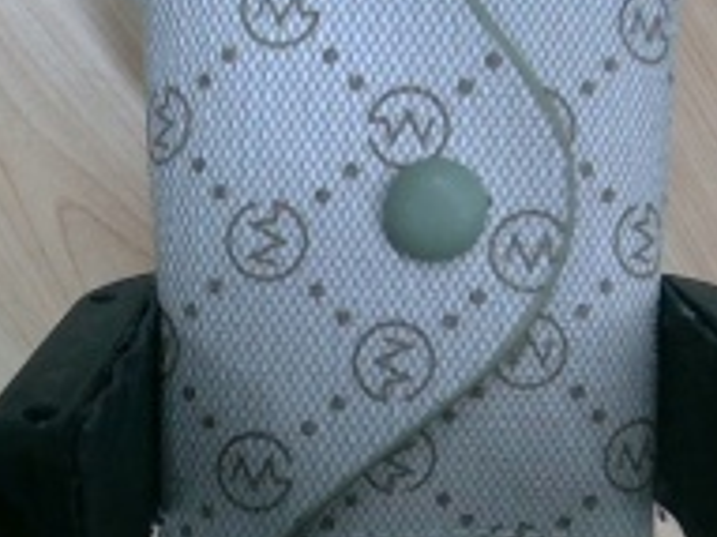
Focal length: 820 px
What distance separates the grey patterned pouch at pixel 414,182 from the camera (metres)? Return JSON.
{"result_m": 0.076}
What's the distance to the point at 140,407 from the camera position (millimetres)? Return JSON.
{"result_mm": 77}
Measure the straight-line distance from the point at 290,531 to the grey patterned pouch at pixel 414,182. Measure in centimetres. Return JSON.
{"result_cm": 3.6}
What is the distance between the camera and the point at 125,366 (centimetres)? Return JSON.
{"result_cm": 7.4}
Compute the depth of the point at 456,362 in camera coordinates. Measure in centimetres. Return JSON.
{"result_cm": 7.8}
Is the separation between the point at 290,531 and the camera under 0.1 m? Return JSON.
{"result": true}
